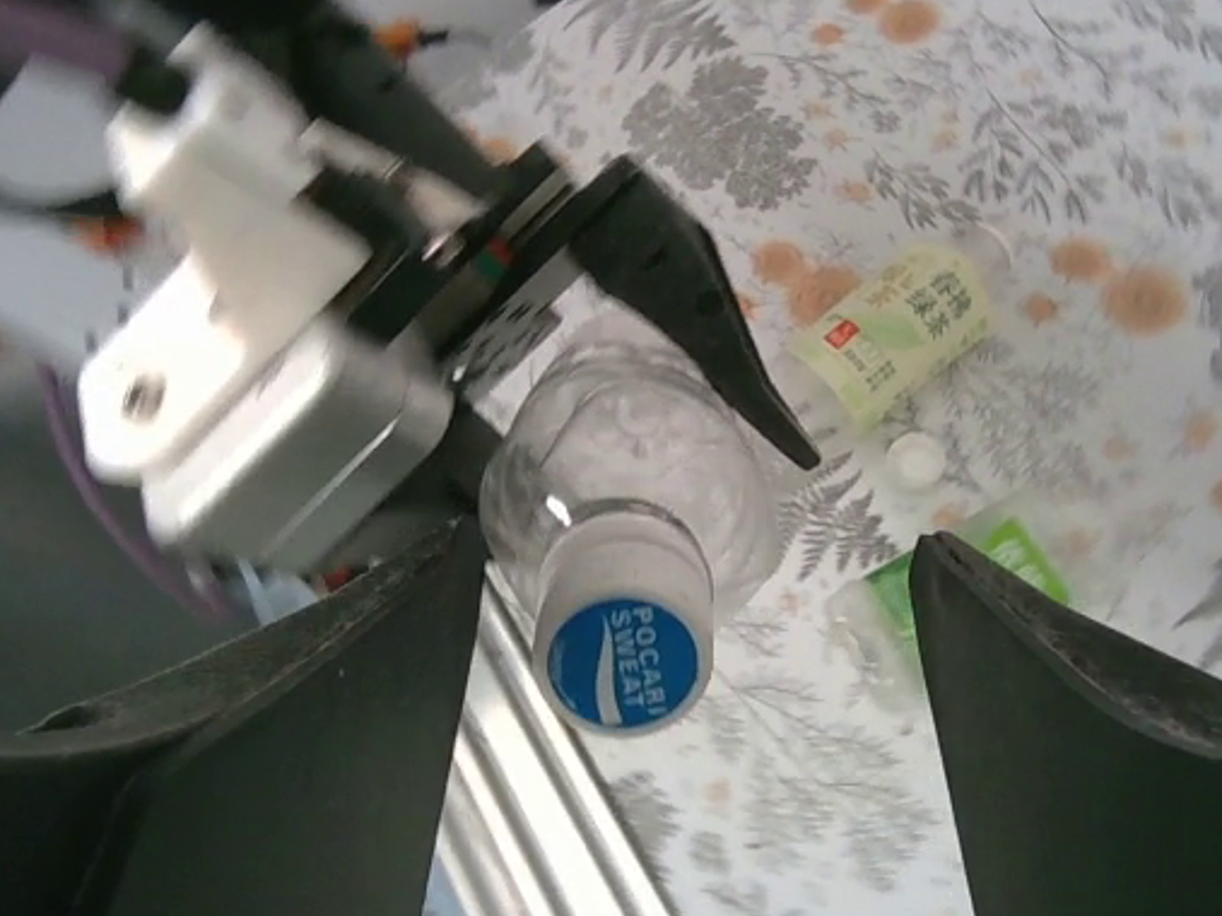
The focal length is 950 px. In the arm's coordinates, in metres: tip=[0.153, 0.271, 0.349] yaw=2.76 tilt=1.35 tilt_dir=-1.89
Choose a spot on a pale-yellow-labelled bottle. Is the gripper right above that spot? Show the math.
Pale-yellow-labelled bottle: pixel (907, 321)
Where the gripper would land: (718, 575)
Gap right in the image ≈ 0.030 m
Gap up in the image ≈ 0.216 m
Image right, in the arm's axes = (cos(yaw), sin(yaw)) = (cos(2.76), sin(2.76)) = (-0.928, 0.372)
Image up, in the arm's axes = (-sin(yaw), cos(yaw)) = (-0.372, -0.928)
Move = gap right × image right + gap up × image up = 0.030 × (-0.928, 0.372) + 0.216 × (-0.372, -0.928) = (-0.108, -0.189) m
Goal = tip + move = (0.153, 0.271) + (-0.108, -0.189) = (0.045, 0.082) m
Distance to move = √((-0.108)² + (-0.189)²) = 0.218 m
Lined up (within 0.02 m)? 0.218 ≥ 0.02, so no
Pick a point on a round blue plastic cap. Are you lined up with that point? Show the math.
Round blue plastic cap: pixel (625, 654)
Where the gripper would land: (718, 575)
Gap right in the image ≈ -0.014 m
Gap up in the image ≈ -0.014 m
Image right, in the arm's axes = (cos(yaw), sin(yaw)) = (cos(2.76), sin(2.76)) = (-0.928, 0.372)
Image up, in the arm's axes = (-sin(yaw), cos(yaw)) = (-0.372, -0.928)
Move = gap right × image right + gap up × image up = -0.014 × (-0.928, 0.372) + (-0.014) × (-0.372, -0.928) = (0.018, 0.008) m
Goal = tip + move = (0.153, 0.271) + (0.018, 0.008) = (0.171, 0.279) m
Distance to move = √(0.018² + 0.008²) = 0.01970 m
Lined up (within 0.02 m)? 0.01970 < 0.02, so yes
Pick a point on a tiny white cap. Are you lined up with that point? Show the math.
Tiny white cap: pixel (914, 456)
Where the gripper would land: (718, 575)
Gap right in the image ≈ 0.024 m
Gap up in the image ≈ 0.165 m
Image right, in the arm's axes = (cos(yaw), sin(yaw)) = (cos(2.76), sin(2.76)) = (-0.928, 0.372)
Image up, in the arm's axes = (-sin(yaw), cos(yaw)) = (-0.372, -0.928)
Move = gap right × image right + gap up × image up = 0.024 × (-0.928, 0.372) + 0.165 × (-0.372, -0.928) = (-0.084, -0.144) m
Goal = tip + move = (0.153, 0.271) + (-0.084, -0.144) = (0.069, 0.127) m
Distance to move = √((-0.084)² + (-0.144)²) = 0.167 m
Lined up (within 0.02 m)? 0.167 ≥ 0.02, so no
